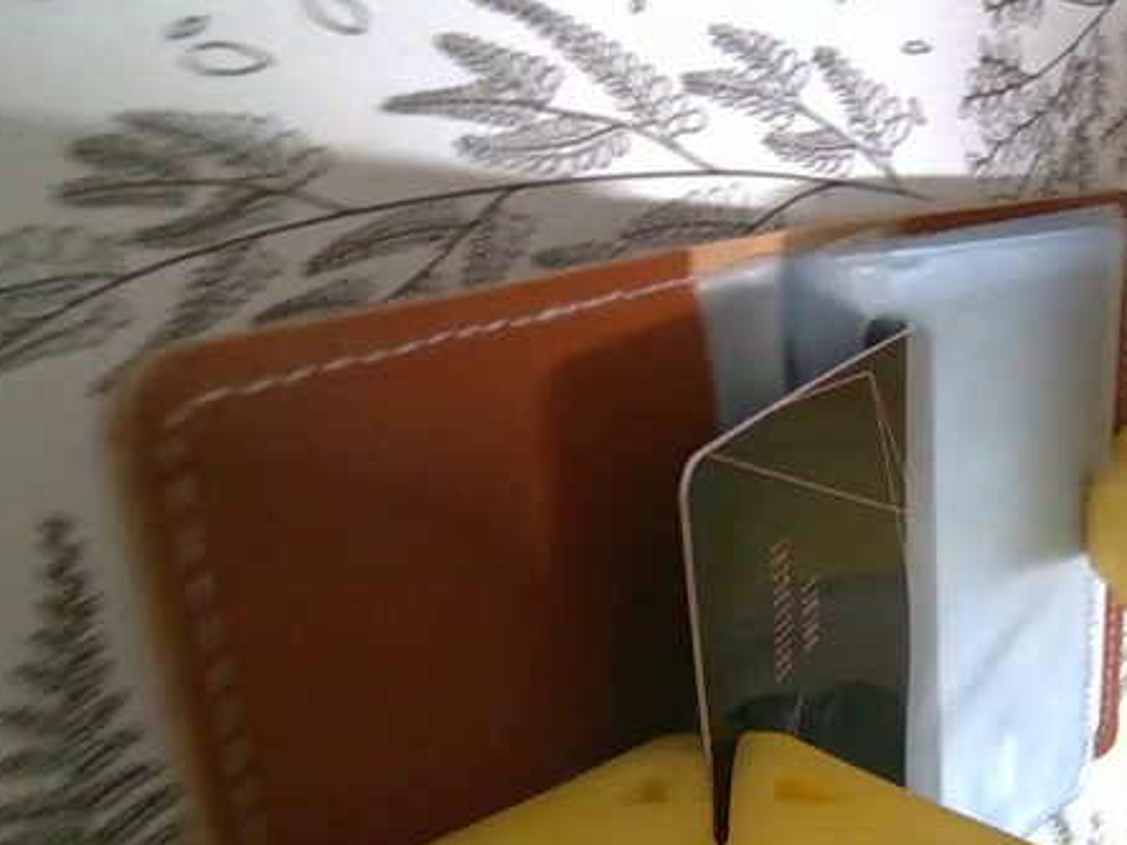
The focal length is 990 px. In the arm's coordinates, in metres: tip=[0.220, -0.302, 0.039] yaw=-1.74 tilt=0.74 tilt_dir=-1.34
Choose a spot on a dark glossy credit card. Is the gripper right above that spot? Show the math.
Dark glossy credit card: pixel (808, 549)
Going straight down, the gripper lands at: (607, 712)
Gap right in the picture ≈ 0.014 m
Gap up in the picture ≈ 0.020 m
Picture right, in the arm's axes = (cos(yaw), sin(yaw)) = (cos(-1.74), sin(-1.74)) = (-0.168, -0.986)
Picture up, in the arm's axes = (-sin(yaw), cos(yaw)) = (0.986, -0.168)
Move = gap right · picture right + gap up · picture up = 0.014 · (-0.168, -0.986) + 0.020 · (0.986, -0.168) = (0.017, -0.017) m
New position = tip + move = (0.220, -0.302) + (0.017, -0.017) = (0.237, -0.319) m
Distance to move = √(0.017² + (-0.017)²) = 0.024 m
Lined up (within 0.02 m)? 0.024 ≥ 0.02, so no
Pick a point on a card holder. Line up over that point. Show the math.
Card holder: pixel (417, 549)
Going straight down, the gripper lands at: (607, 712)
Gap right in the picture ≈ -0.019 m
Gap up in the picture ≈ 0.023 m
Picture right, in the arm's axes = (cos(yaw), sin(yaw)) = (cos(-1.74), sin(-1.74)) = (-0.168, -0.986)
Picture up, in the arm's axes = (-sin(yaw), cos(yaw)) = (0.986, -0.168)
Move = gap right · picture right + gap up · picture up = -0.019 · (-0.168, -0.986) + 0.023 · (0.986, -0.168) = (0.026, 0.015) m
New position = tip + move = (0.220, -0.302) + (0.026, 0.015) = (0.246, -0.287) m
Distance to move = √(0.026² + 0.015²) = 0.030 m
Lined up to begin with (within 0.02 m)? 0.030 ≥ 0.02, so no
